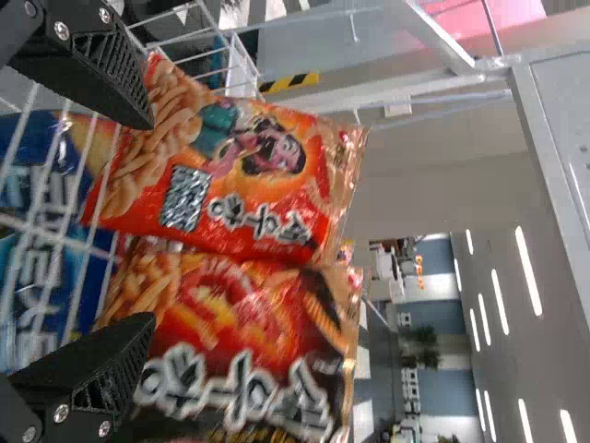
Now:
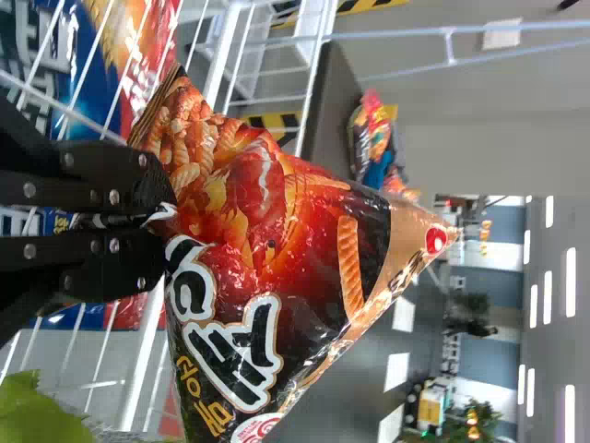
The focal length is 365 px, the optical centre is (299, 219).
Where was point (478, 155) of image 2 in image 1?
[399, 204]
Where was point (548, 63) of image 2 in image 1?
[438, 125]
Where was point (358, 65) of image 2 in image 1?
hidden
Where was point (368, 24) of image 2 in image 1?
hidden
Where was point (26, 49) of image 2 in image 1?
[41, 200]
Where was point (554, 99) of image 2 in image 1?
[448, 153]
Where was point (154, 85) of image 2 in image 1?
hidden
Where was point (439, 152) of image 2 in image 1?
[365, 206]
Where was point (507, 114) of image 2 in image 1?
[415, 169]
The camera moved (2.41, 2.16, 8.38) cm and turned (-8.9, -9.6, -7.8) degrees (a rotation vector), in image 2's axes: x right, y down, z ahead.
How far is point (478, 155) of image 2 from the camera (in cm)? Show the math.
Same point in image 1: (399, 204)
Lens distortion: small
With the camera's turn undone = (399, 204) rotated by (8.9, 9.6, 7.8) degrees = (476, 163)
Shift in y = 163 - 155 = 8 px, too small to triangulate
Depth by eye: about 147.0 cm
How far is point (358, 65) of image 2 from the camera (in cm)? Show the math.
Same point in image 1: hidden, so can't triangulate
Depth by eye: about 147.6 cm
